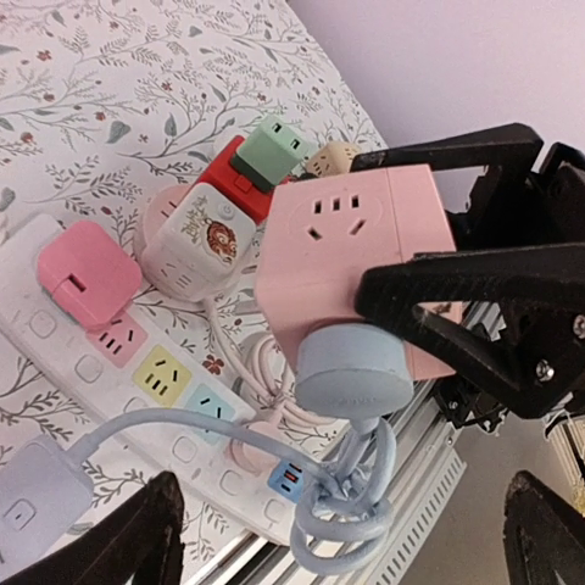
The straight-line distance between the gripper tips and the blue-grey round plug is 3 cm.
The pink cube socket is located 7 cm from the end effector's fingertips.
